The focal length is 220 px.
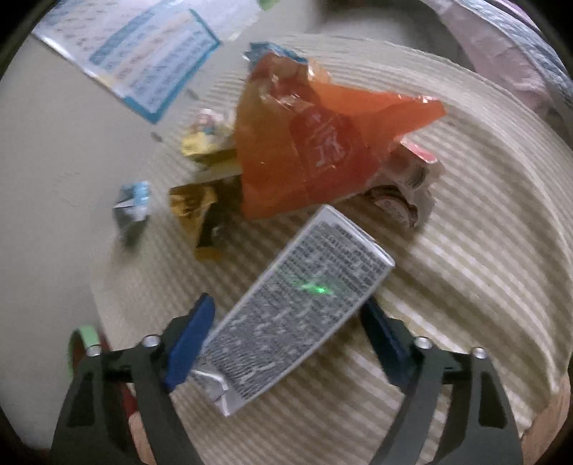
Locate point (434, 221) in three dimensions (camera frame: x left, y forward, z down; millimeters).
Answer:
(-93, 115, -12)

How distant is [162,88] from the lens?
15.95 inches

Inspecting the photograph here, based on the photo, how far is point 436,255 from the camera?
0.359 ft

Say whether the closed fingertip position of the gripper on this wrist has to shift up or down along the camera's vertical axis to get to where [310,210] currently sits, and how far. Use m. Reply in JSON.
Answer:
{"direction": "up", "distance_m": 0.057}

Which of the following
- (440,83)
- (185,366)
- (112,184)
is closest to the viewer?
(185,366)

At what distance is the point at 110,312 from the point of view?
212mm

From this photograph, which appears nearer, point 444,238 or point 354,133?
point 354,133

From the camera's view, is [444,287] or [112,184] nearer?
[444,287]

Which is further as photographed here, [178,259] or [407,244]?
[178,259]

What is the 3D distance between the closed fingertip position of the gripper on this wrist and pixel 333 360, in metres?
0.05

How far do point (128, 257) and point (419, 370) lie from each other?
0.29m

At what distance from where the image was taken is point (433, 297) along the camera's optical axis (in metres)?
0.10

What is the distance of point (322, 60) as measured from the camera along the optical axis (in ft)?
0.64

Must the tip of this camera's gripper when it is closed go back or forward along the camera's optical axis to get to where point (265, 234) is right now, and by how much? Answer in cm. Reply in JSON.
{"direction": "forward", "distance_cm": 2.7}

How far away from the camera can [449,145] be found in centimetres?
12.0

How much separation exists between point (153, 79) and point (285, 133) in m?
0.56

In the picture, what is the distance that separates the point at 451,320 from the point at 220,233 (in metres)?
0.17

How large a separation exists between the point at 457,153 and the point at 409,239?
0.272 feet

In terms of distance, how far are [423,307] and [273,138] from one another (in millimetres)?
121

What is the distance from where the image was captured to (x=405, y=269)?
0.378 ft

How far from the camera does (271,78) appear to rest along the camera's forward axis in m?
0.09

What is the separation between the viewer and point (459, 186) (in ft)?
0.37

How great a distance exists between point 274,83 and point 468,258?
5.83 inches

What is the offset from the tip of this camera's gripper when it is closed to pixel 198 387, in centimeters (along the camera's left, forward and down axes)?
(7.2, 1.1, 8.4)

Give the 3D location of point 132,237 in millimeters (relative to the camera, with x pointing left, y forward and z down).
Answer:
(187, 223, -5)

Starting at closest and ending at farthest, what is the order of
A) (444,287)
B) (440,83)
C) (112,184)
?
(444,287) < (440,83) < (112,184)

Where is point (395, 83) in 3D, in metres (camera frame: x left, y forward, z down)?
(-0.105, 0.152, -0.151)
